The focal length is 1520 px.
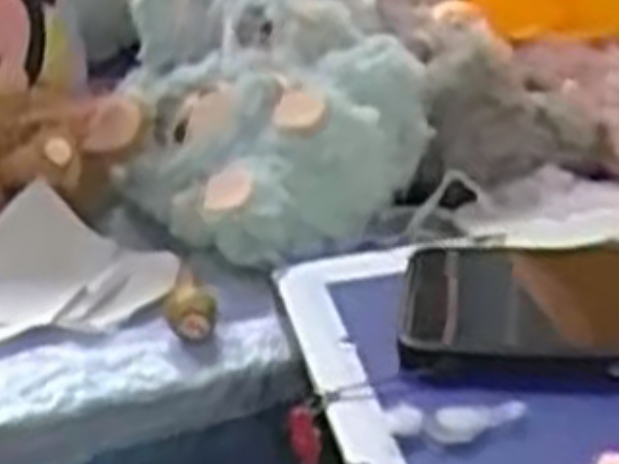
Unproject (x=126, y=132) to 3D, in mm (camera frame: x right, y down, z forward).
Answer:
(-87, -47, 721)

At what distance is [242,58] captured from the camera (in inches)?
29.17

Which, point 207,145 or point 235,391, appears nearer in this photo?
point 235,391

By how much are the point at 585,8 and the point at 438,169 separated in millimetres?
127

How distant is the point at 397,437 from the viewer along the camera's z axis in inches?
20.40

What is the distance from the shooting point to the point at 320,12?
71.3cm

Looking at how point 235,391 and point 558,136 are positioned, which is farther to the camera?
point 558,136

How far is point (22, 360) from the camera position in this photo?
0.624 meters

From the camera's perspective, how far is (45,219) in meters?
0.677

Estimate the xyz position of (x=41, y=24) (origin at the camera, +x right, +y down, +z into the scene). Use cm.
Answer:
(-13.0, -10.1, 73.8)

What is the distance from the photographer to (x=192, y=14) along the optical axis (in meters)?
0.801

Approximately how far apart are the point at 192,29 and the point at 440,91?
155 millimetres

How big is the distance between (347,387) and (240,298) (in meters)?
0.123

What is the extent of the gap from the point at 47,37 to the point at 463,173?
0.700ft

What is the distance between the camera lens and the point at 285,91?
689 millimetres

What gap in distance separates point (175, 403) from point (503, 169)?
0.197 metres

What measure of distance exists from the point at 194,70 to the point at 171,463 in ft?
0.760

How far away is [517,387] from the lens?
541 millimetres

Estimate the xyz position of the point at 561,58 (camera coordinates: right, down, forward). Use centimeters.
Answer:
(12.2, -8.3, 74.9)

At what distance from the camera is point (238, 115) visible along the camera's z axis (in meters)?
0.688
